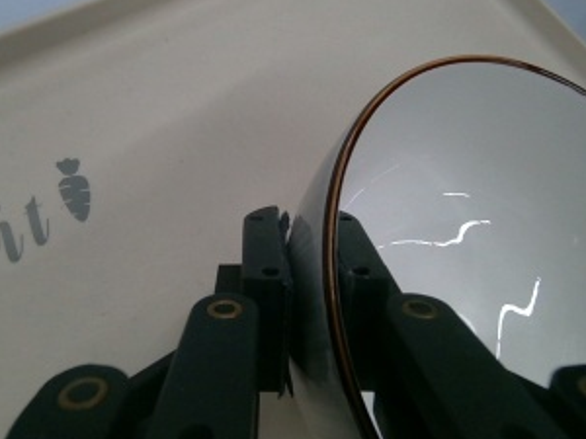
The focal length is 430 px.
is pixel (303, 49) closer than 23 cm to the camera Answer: Yes
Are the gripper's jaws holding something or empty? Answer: Holding the dish's edge
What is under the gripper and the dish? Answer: A cream-coloured tray with grey printing
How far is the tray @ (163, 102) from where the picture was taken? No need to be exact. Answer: Roughly 14 cm
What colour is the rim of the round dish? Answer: The rim is brown.
